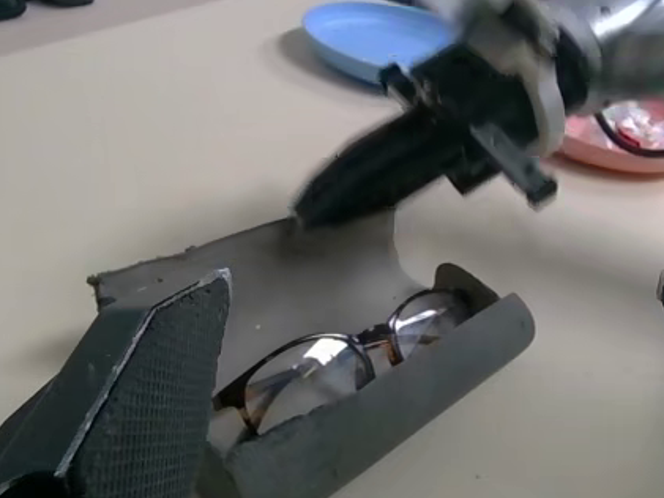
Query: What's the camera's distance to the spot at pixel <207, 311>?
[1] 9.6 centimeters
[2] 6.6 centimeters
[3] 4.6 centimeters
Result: 1
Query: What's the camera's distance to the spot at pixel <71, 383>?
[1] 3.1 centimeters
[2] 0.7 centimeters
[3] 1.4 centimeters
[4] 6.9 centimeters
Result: 4
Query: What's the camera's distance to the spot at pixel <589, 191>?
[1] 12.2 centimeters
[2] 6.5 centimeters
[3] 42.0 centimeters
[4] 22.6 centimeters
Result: 3
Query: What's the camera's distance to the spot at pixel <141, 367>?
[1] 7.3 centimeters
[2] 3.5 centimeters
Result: 1
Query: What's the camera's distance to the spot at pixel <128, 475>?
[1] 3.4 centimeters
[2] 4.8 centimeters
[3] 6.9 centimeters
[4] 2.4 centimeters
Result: 3
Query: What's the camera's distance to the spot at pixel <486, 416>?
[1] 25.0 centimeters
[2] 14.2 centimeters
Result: 1
